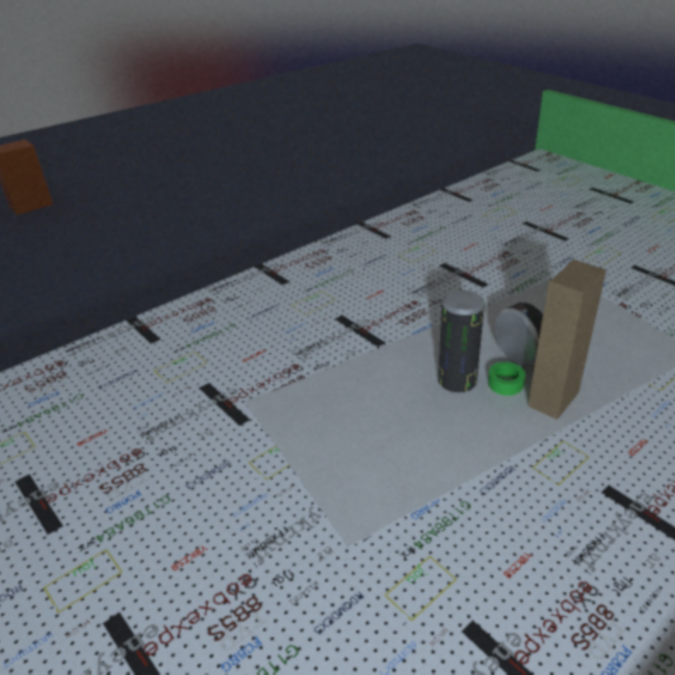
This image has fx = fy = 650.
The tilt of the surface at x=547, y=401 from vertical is 0 deg.
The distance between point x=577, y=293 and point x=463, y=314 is 5 in.
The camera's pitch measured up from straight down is 54 deg.
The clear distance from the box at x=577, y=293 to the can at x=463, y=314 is 3 in.
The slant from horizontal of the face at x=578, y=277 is 0 deg.
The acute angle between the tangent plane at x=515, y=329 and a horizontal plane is 90 deg.
